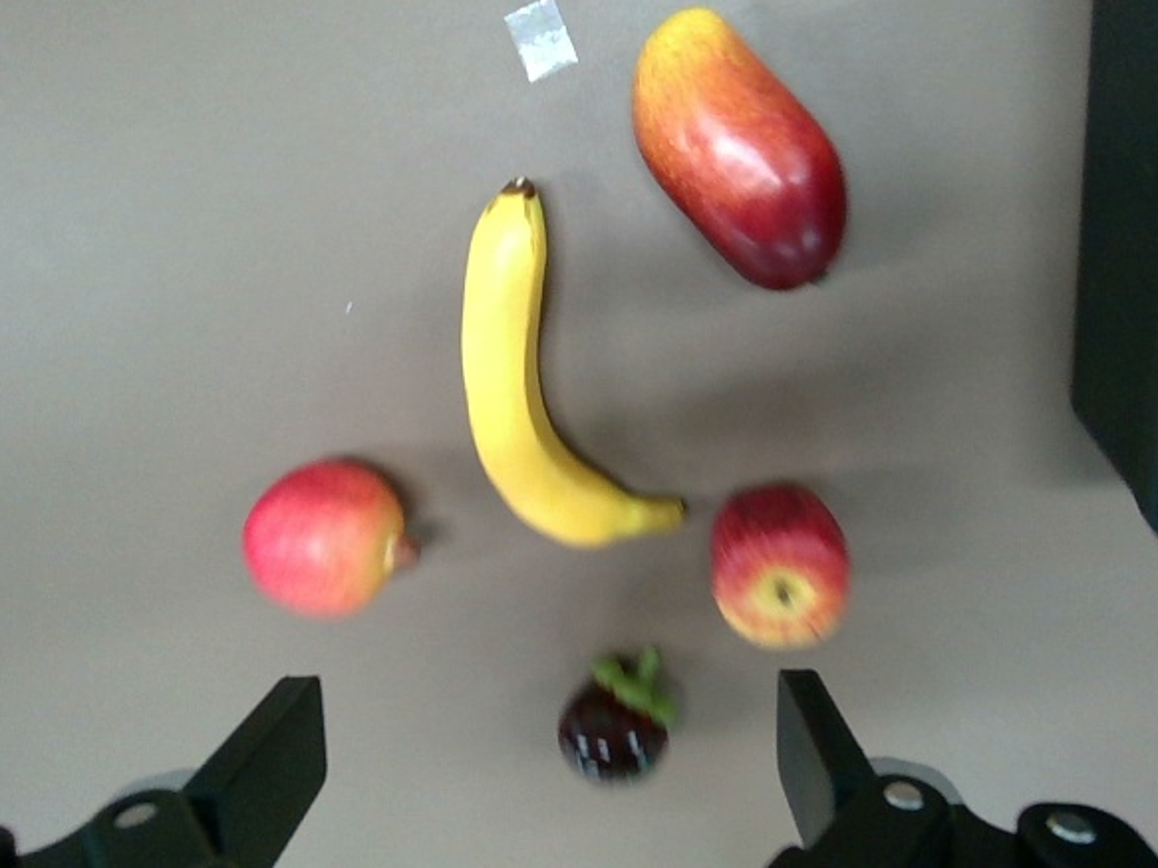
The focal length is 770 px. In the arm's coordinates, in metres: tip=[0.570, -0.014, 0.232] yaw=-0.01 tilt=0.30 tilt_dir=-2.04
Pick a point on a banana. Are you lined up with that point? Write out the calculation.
Banana: at (561, 495)
Spot straight below the gripper: (647, 355)
Offset right in the image: about -0.039 m
Offset up in the image: about -0.062 m
Image right, in the arm's axes = (cos(yaw), sin(yaw)) = (cos(-0.01), sin(-0.01)) = (1.000, -0.010)
Image up, in the arm's axes = (-sin(yaw), cos(yaw)) = (0.010, 1.000)
Move = offset right * image right + offset up * image up = -0.039 * (1.000, -0.010) + (-0.062) * (0.010, 1.000) = (-0.040, -0.062) m
New position = tip + move = (0.570, -0.014) + (-0.040, -0.062) = (0.530, -0.076) m
Distance to move = sqrt((-0.040)^2 + (-0.062)^2) = 0.074 m
Lined up (within 0.02 m)? 0.074 >= 0.02, so no
